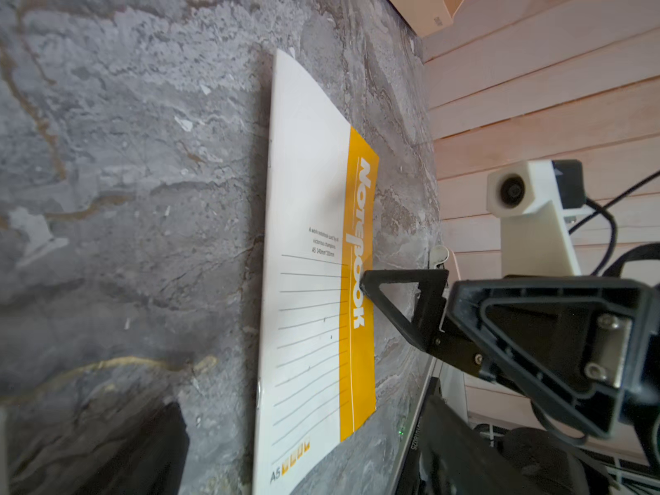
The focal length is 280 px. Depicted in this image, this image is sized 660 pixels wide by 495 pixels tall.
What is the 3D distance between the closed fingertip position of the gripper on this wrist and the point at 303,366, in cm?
5.9

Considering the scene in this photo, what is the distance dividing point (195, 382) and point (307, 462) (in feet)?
0.299

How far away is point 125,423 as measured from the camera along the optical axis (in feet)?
0.258

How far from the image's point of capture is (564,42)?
40.7 centimetres

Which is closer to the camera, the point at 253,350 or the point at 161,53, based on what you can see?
the point at 161,53

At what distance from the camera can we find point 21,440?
5.9 cm

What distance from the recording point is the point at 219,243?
0.112 m

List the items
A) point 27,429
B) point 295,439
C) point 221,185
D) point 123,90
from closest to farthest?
point 27,429, point 123,90, point 221,185, point 295,439

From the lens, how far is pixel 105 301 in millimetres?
76

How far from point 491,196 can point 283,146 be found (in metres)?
0.163

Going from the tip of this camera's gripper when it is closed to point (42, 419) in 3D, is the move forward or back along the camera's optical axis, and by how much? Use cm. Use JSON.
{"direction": "back", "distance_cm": 3.1}

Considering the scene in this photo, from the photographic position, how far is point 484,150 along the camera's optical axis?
0.480 metres

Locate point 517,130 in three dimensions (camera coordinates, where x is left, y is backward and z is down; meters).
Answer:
(-0.281, -0.454, -0.166)

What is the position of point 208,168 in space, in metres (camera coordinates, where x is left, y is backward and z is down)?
(0.050, -0.109, -0.030)

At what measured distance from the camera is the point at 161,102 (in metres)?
0.094

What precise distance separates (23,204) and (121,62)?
51 mm

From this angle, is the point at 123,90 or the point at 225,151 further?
the point at 225,151

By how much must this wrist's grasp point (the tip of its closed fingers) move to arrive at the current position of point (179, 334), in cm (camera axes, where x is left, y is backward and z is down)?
(4.6, -0.1, -2.3)

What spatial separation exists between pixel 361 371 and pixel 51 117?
0.698ft

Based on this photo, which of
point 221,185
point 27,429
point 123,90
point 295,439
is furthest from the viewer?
point 295,439

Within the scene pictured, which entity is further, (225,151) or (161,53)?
(225,151)

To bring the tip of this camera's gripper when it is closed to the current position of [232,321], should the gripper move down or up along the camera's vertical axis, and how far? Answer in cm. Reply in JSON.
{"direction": "up", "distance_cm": 2.2}

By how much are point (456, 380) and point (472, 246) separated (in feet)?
0.748

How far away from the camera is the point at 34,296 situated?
6.3 centimetres

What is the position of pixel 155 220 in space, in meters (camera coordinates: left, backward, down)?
(0.060, -0.090, -0.009)

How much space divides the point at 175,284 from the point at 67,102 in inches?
2.30

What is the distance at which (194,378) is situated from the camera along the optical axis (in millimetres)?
99
